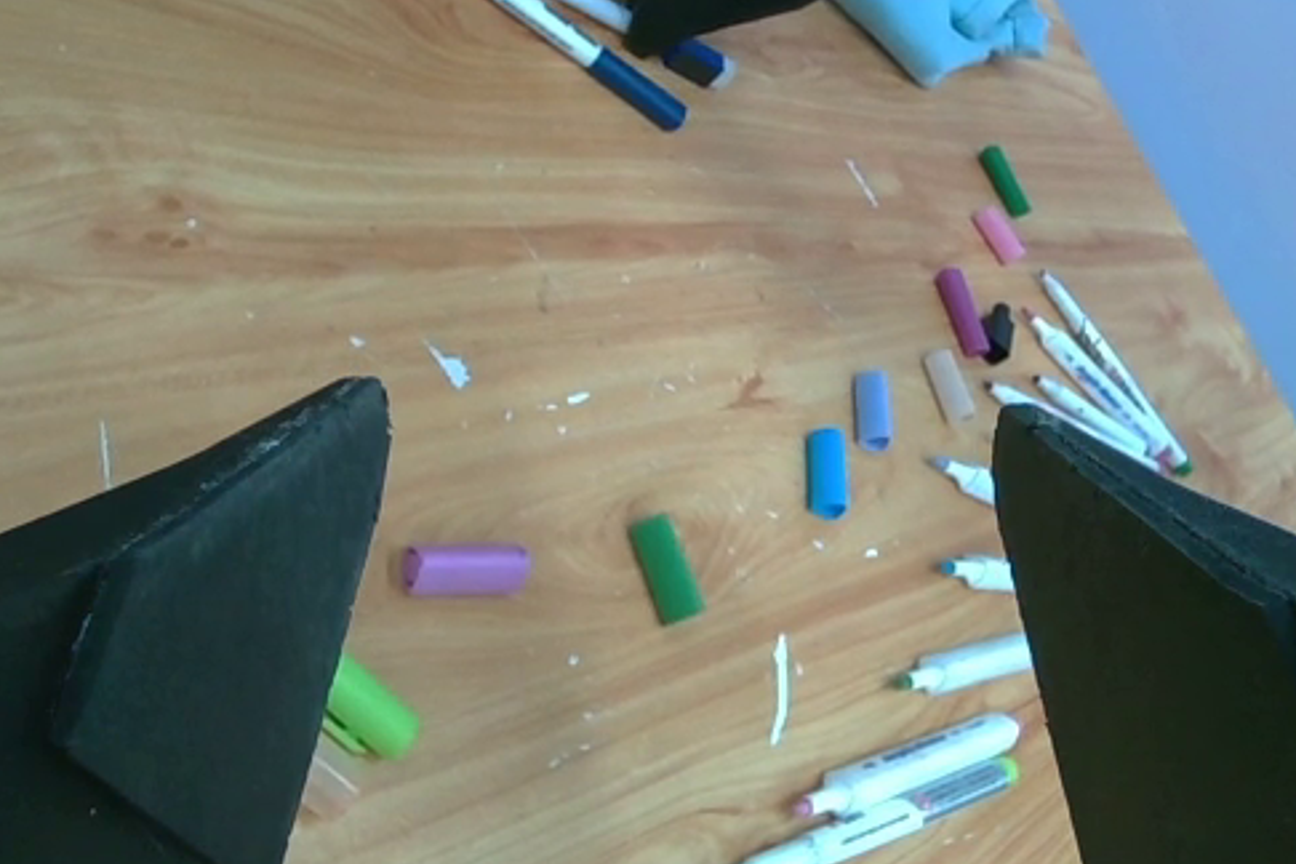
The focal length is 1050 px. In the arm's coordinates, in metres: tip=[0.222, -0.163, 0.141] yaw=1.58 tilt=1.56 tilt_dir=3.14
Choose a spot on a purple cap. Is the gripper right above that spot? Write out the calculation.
Purple cap: pixel (436, 566)
Spot straight below the gripper: (327, 668)
Gap right in the image ≈ 0.017 m
Gap up in the image ≈ 0.027 m
Image right, in the arm's axes = (cos(yaw), sin(yaw)) = (cos(1.58), sin(1.58)) = (-0.009, 1.000)
Image up, in the arm's axes = (-sin(yaw), cos(yaw)) = (-1.000, -0.009)
Move = gap right · image right + gap up · image up = 0.017 · (-0.009, 1.000) + 0.027 · (-1.000, -0.009) = (-0.027, 0.017) m
New position = tip + move = (0.222, -0.163) + (-0.027, 0.017) = (0.195, -0.146) m
Length of the move = √((-0.027)² + 0.017²) = 0.032 m
Lined up (within 0.02 m)? 0.032 ≥ 0.02, so no
